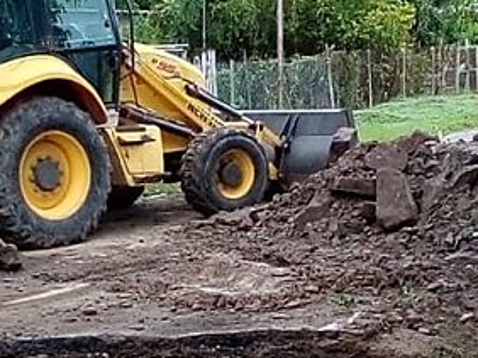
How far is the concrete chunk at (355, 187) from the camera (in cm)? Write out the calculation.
Opposite edges: (331, 185), (376, 189)
True size ~ 33.7 cm
Size in pixels = sqrt((376 - 331)**2 + (189 - 185)**2) = 45 px
Focal length ~ 1340 px
Depth = focal length * true size / size in pixels = 1340 * 33.7 / 45 = 1003.5 cm
